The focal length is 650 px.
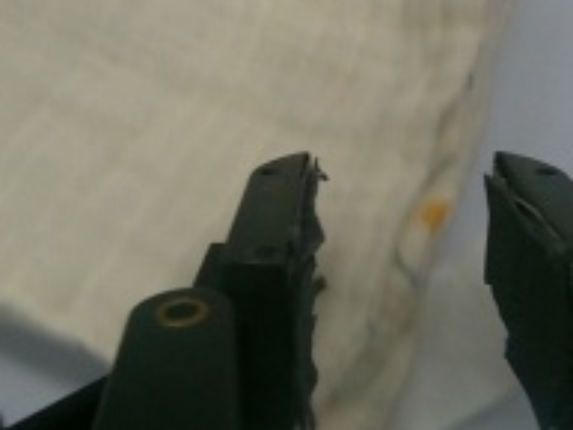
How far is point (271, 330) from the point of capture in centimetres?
7.3

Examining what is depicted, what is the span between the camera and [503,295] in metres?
0.09

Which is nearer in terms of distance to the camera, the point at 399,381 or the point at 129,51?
the point at 399,381

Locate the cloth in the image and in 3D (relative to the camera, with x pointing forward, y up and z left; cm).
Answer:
(164,66), at (17.2, 3.9, 3.2)

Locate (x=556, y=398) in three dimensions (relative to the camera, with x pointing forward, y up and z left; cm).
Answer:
(7.4, -2.2, -3.2)

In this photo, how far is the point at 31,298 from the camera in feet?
0.49

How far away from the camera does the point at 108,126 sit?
166mm

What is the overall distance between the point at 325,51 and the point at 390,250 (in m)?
0.06

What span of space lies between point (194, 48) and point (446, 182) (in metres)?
0.08

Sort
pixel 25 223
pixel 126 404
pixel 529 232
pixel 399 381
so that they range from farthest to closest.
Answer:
pixel 25 223 → pixel 399 381 → pixel 529 232 → pixel 126 404

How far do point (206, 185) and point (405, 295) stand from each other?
0.173ft

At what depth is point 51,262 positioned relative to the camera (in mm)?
152

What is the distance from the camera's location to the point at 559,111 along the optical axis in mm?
151

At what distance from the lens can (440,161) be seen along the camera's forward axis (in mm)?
137

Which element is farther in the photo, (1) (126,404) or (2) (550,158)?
(2) (550,158)

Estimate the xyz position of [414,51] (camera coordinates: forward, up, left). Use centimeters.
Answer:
(15.6, 4.1, -3.2)

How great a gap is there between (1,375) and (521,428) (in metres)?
0.11

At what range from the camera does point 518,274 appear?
8.5cm
